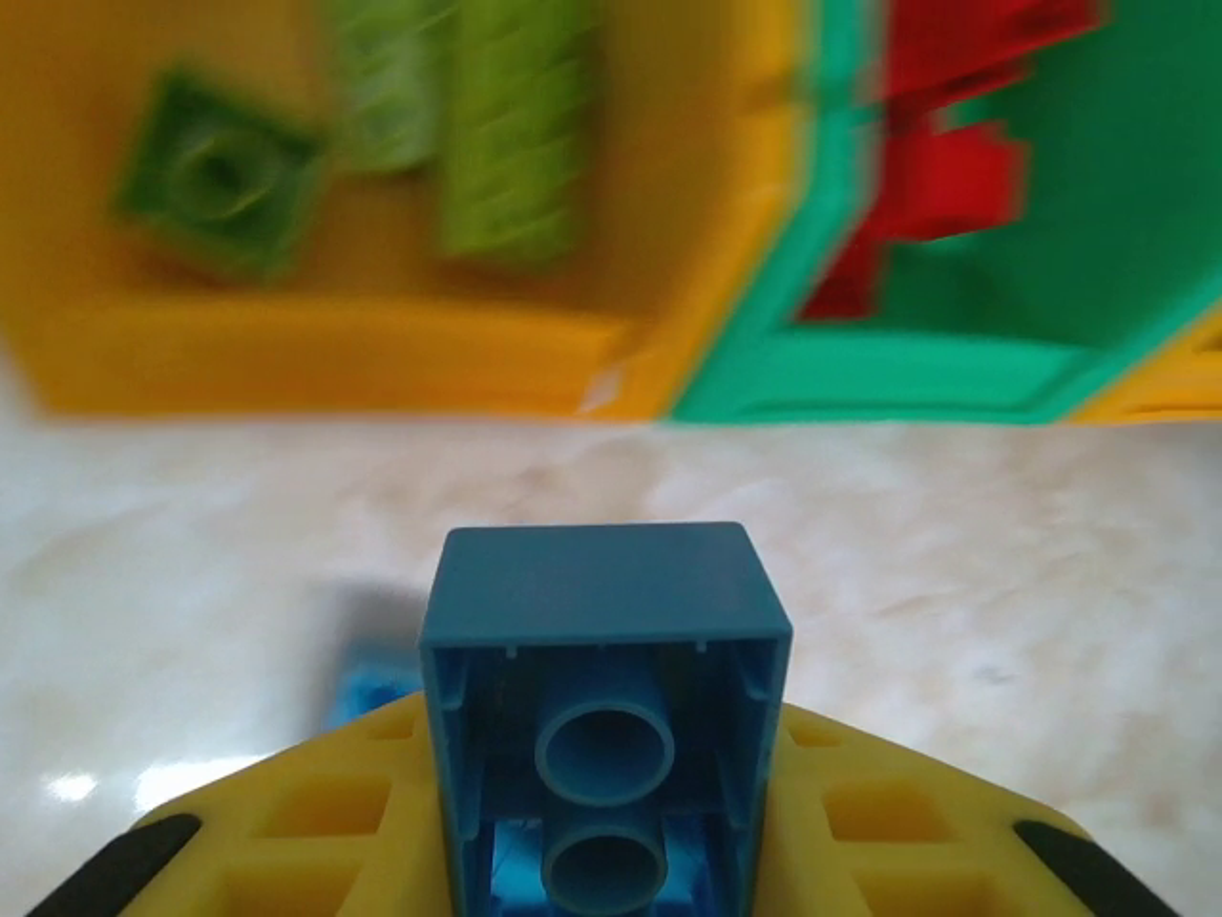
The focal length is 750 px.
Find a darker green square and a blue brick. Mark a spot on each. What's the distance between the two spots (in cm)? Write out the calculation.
Darker green square: at (216, 176), depth ≈ 14.0 cm
Blue brick: at (608, 660), depth ≈ 6.9 cm
Difference in the image plane ≈ 10.2 cm
Depth difference = 14.0 - 6.9 = 7.1 cm
Distance = sqrt(difference in the image plane^2 + depth difference^2) = sqrt(10.2^2 + 7.1^2) = 12.4 cm
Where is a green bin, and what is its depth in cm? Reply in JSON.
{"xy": [898, 363], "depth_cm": 17.2}
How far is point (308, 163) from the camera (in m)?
0.144
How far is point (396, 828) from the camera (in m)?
0.062
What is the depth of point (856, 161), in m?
0.120
